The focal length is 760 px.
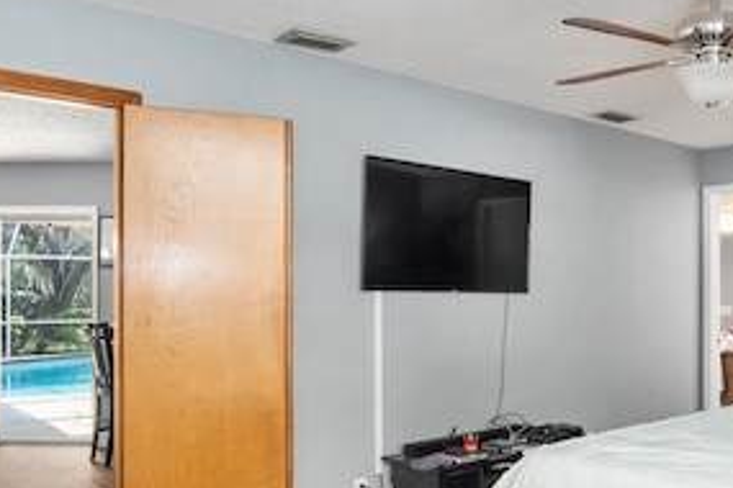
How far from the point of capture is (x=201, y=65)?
3.56 m

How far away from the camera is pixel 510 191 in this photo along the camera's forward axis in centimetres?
442

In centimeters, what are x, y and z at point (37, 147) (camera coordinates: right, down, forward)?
(-245, -73, 676)

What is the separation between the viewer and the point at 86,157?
23.8ft

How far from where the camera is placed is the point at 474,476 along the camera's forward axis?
11.8 ft

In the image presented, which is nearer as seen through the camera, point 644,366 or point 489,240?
point 489,240

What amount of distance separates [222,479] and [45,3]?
1.93 m

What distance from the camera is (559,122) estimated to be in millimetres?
4744

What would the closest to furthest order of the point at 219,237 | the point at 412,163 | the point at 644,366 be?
the point at 219,237 < the point at 412,163 < the point at 644,366

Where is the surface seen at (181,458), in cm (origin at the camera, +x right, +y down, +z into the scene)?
(-69, 85, 321)

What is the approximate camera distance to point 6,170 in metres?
7.50

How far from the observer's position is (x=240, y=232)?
3.34 metres

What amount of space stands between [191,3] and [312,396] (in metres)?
1.76

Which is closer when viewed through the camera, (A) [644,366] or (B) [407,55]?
(B) [407,55]

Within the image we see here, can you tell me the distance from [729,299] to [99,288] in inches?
226

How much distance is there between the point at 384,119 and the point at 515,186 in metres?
0.94

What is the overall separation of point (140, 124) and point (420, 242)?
4.76 ft

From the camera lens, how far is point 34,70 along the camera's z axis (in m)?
3.21

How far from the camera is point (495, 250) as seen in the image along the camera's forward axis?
4.34m

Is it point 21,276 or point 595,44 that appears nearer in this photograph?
point 595,44

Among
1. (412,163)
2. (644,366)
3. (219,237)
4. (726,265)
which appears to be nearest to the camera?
(219,237)

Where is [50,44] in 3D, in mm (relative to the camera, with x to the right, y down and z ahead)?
(-1122, -733, 3234)

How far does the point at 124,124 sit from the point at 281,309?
3.03ft
